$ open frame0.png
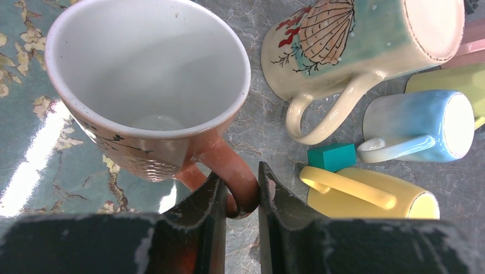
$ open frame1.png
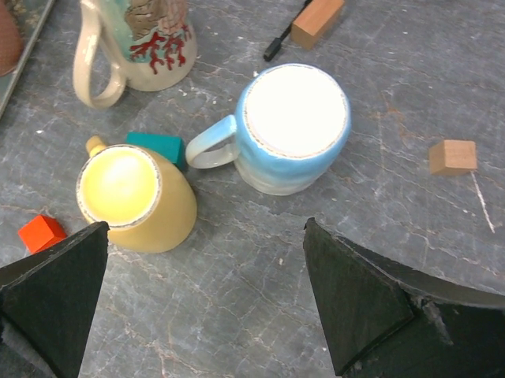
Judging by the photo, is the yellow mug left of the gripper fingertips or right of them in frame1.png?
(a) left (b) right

(a)

